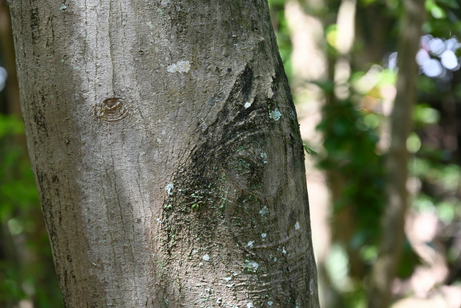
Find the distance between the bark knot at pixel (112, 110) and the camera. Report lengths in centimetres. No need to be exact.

49 cm

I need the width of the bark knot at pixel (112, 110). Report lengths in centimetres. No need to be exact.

3 cm

